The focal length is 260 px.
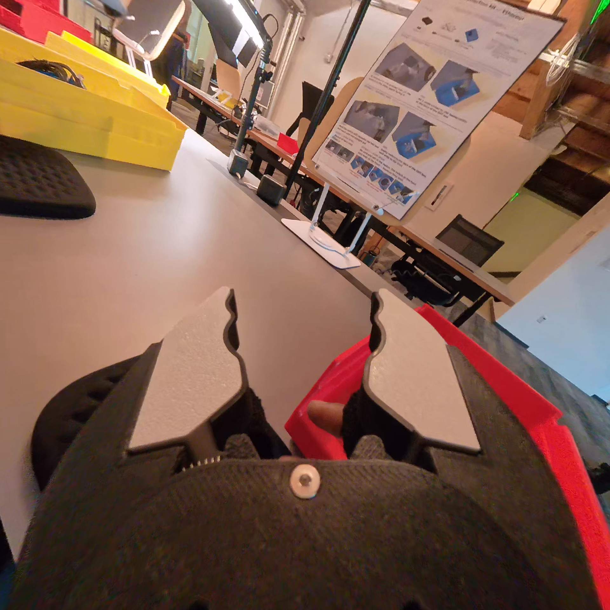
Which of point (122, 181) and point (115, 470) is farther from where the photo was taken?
point (122, 181)

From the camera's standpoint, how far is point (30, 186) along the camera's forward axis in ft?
0.981

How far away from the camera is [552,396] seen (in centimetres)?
283.3

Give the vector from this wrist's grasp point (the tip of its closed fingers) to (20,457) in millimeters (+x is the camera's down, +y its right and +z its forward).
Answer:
(97, -166, 4)

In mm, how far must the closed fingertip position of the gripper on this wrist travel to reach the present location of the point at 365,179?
558

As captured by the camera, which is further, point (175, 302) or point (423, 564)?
point (175, 302)

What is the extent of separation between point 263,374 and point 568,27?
4.433 meters

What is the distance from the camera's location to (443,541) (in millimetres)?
43

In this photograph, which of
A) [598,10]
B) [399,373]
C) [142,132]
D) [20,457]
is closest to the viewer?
[399,373]

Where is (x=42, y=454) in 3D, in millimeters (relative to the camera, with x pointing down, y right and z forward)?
(86, -151, 147)

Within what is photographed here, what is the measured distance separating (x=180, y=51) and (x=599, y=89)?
609.8cm

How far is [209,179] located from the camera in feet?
2.248

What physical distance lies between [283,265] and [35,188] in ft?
1.144

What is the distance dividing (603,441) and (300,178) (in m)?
3.889

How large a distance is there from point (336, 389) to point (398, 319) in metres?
0.165

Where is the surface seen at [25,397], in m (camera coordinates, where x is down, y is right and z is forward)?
(0.062, -0.186, 0.171)

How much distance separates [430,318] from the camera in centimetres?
39.1

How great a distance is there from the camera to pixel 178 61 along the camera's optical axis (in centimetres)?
347.9

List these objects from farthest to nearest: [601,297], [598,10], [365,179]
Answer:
1. [601,297]
2. [598,10]
3. [365,179]

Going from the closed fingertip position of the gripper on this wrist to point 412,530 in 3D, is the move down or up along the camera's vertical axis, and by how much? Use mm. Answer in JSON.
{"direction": "down", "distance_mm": 47}

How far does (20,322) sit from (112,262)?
0.112 meters

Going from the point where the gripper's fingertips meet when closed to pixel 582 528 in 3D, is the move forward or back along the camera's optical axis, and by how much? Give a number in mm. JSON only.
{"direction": "forward", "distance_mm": 54}

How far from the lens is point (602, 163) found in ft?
16.128

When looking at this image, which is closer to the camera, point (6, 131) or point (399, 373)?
point (399, 373)

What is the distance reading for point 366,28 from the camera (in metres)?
4.175

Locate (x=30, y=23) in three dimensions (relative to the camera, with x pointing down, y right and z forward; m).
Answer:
(-1.001, -0.973, 0.909)

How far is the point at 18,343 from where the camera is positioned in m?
0.192
